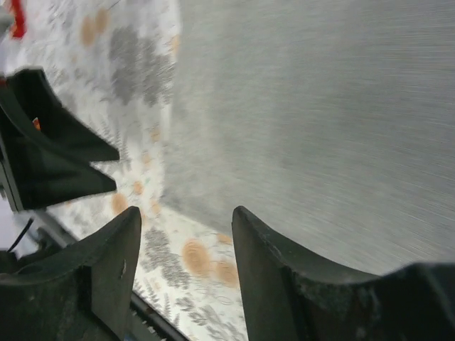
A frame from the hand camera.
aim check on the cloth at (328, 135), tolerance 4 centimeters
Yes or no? No.
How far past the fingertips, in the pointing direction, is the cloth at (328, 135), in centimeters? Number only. 7.2
